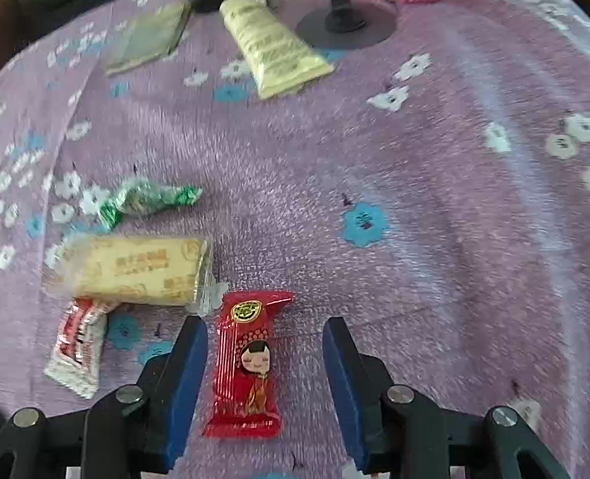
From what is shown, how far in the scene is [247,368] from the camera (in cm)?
13.5

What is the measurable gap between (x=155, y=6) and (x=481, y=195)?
1.412ft

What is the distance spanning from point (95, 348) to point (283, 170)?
0.138m

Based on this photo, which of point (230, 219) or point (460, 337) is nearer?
point (460, 337)

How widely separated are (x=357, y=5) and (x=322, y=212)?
8.45 inches

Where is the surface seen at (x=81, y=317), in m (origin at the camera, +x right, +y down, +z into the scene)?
(-0.109, 0.041, 0.159)

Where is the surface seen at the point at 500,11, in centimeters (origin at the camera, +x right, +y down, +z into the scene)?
(17.3, -18.3, 21.5)

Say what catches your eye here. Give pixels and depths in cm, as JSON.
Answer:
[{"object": "red snack", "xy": [248, 363], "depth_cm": 13.6}, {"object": "purple flowered cloth", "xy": [443, 187], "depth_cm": 16.2}]

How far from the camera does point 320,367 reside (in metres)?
0.144

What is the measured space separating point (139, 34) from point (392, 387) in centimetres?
40.4

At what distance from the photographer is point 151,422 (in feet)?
0.218

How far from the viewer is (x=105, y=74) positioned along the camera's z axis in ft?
1.004

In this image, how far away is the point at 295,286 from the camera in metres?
0.162

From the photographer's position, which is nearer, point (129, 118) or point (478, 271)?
point (478, 271)

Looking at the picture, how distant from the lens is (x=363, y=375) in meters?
0.087

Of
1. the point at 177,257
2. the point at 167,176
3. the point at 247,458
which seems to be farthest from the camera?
the point at 167,176

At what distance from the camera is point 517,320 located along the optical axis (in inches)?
4.93

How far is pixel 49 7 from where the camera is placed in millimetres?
984
